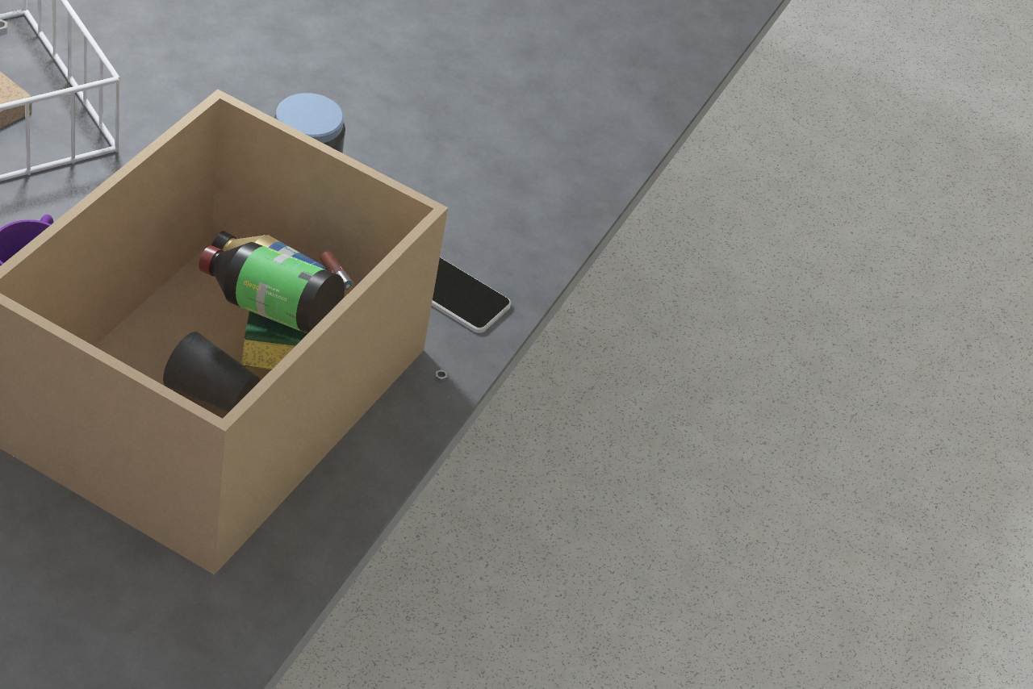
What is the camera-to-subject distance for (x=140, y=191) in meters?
2.183

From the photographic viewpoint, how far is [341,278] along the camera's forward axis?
2150mm

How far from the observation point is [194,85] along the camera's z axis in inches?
102.23

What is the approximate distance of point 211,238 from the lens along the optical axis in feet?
7.860

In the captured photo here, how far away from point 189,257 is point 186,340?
200 millimetres

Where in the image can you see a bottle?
(273, 284)

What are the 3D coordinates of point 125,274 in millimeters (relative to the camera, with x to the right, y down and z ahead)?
(-428, -76, 2244)

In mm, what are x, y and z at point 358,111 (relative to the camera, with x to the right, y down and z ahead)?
(-201, -296, 2609)

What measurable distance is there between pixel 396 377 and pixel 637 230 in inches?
49.88

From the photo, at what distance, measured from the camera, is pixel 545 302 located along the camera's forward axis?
2.420m

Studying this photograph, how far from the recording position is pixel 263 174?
7.491ft

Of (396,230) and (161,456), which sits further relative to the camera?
(396,230)

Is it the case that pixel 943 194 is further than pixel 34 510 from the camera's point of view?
Yes

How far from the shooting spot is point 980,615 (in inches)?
118.72

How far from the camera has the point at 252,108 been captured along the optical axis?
224.3 cm

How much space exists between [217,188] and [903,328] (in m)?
1.473

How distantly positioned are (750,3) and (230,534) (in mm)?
1243

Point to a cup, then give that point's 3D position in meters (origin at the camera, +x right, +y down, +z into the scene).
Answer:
(207, 373), at (-0.328, 0.030, 2.180)

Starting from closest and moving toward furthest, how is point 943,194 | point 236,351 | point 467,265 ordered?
point 236,351
point 467,265
point 943,194
